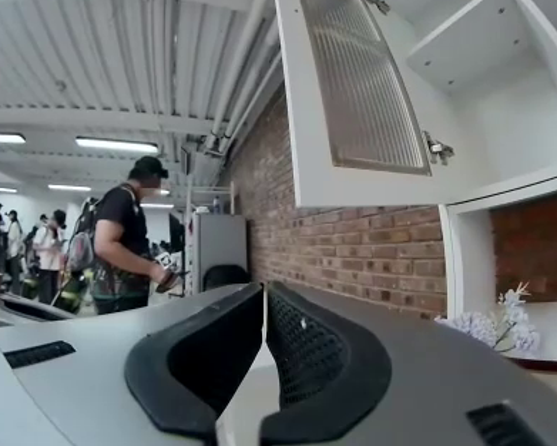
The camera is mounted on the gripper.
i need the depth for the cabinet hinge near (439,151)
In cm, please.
33 centimeters
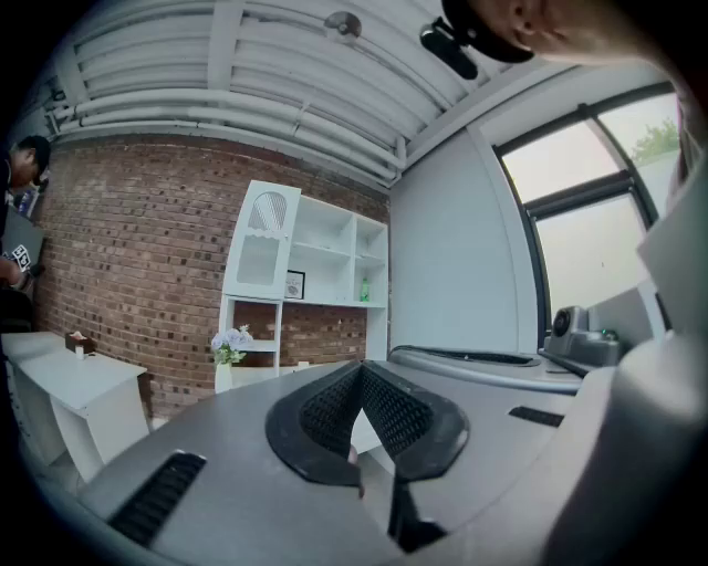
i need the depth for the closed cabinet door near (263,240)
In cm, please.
79 centimeters
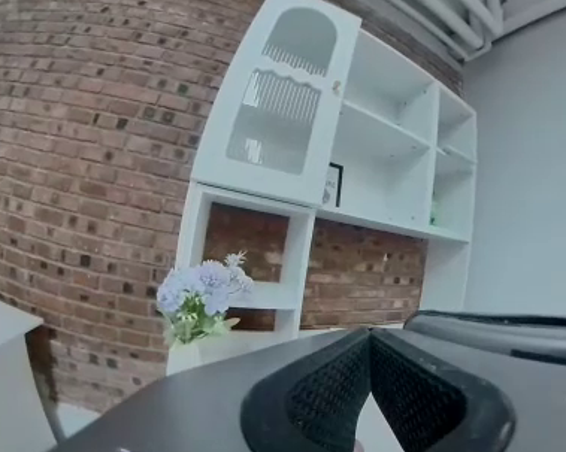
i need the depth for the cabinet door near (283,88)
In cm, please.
53 centimeters
